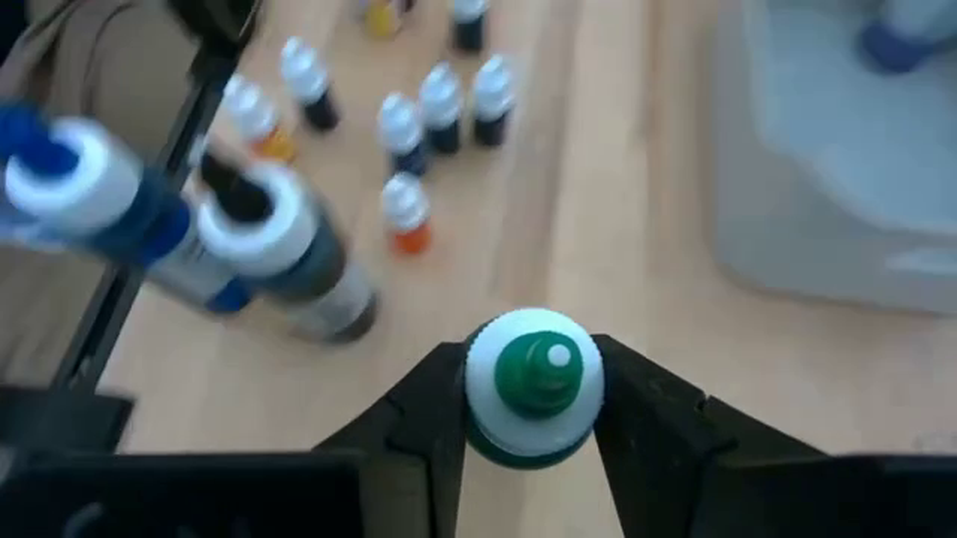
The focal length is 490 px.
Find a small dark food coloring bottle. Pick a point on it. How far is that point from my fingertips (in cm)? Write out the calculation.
Where the fingertips would meet: pixel (528, 354), depth ≈ 10.9 cm
Small dark food coloring bottle: pixel (266, 230), depth ≈ 12.7 cm
Forward = object depth - fingertip depth = 12.7 - 10.9 = 1.8 cm
Right of the fingertips ≈ -6.6 cm
Down from the fingertips ≈ -2.9 cm
Distance = √(forward² + right² + down²) = √(1.8² + (-6.6)² + (-2.9)²) = 7.4 cm
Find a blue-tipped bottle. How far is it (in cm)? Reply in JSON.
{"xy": [81, 184], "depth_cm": 13.2}
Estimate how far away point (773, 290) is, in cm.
21.6
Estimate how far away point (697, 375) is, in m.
0.206
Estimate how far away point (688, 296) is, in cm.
21.9
